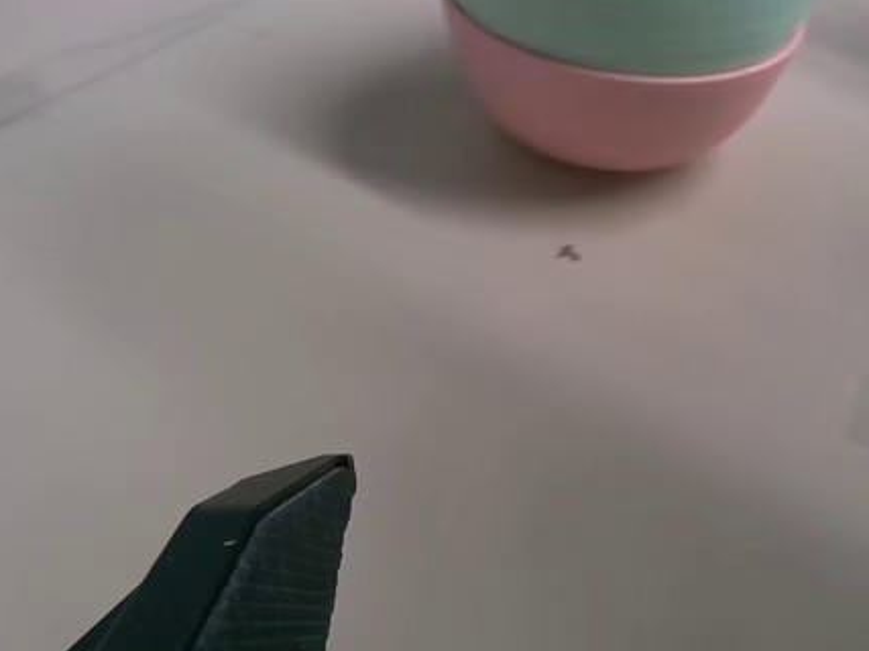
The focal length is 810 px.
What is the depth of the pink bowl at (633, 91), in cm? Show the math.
Actual size ≈ 10.2 cm
Opposite edges: (468, 74), (759, 105)
Size in pixels = √((759 − 468)² + (105 − 74)²) = 293 px
Depth = focal length × actual size ÷ size in pixels = 810 × 10.2 ÷ 293 = 28.2 cm
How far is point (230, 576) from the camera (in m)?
0.067
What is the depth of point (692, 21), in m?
0.234
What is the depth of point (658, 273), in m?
0.275
